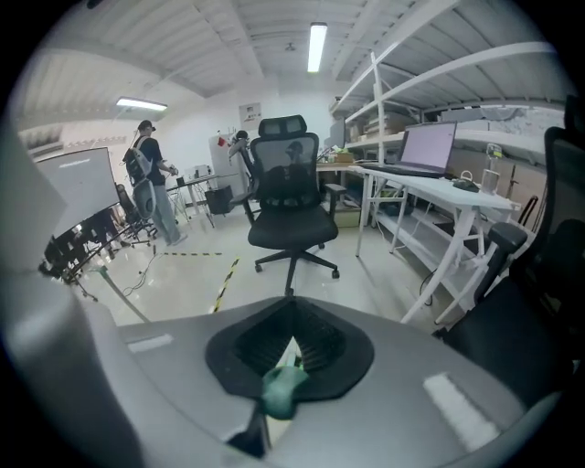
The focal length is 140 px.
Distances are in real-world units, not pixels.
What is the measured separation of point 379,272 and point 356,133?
1.95 meters

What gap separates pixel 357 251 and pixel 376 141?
1.22 metres

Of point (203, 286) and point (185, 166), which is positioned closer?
point (203, 286)

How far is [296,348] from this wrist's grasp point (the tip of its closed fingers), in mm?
748

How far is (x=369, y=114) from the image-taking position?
4.631ft

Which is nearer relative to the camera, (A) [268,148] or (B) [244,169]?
(A) [268,148]

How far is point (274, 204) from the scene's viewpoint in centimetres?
108.6

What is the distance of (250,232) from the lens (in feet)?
2.54

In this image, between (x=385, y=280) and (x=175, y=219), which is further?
(x=175, y=219)

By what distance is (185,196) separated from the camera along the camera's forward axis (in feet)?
10.73

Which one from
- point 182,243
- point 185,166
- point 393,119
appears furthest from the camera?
point 185,166

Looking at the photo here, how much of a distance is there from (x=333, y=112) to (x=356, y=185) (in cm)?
179.9

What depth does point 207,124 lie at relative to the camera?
2445 mm

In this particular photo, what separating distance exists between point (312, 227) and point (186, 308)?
1.09m

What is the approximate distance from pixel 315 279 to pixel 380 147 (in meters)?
1.46

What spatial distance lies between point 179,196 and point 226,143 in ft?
6.01

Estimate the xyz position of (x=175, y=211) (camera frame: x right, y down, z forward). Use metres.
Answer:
(-2.797, -0.465, 2.620)

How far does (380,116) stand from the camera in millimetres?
1029

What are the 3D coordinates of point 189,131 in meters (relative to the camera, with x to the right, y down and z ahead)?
(-2.586, -2.469, 2.457)

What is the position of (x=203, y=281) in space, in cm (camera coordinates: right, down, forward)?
(-80.5, 43.7, 105.0)

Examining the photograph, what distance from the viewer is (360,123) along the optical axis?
1.59 m

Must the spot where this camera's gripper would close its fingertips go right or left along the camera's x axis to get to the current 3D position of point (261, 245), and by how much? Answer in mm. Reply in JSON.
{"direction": "left", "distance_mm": 170}

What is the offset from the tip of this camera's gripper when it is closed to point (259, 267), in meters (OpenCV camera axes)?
(-0.292, 0.247, 1.010)

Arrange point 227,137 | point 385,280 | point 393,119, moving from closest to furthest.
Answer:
1. point 385,280
2. point 393,119
3. point 227,137

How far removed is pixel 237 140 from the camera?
1513mm

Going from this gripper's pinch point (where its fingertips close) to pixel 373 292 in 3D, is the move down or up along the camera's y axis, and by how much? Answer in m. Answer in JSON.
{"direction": "down", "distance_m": 0.372}

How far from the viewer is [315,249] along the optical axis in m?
1.35
